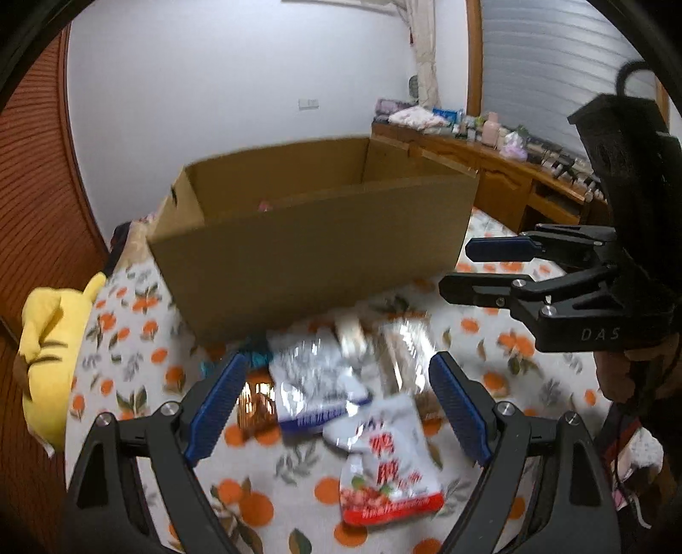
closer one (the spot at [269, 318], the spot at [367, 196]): the spot at [367, 196]
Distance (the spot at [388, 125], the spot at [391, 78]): 0.566 metres
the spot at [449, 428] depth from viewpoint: 0.163 metres
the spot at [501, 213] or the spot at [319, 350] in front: the spot at [319, 350]
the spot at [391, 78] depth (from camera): 1.807 metres
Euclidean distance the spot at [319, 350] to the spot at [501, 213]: 1.466 metres
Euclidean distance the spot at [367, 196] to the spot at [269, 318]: 0.134 metres
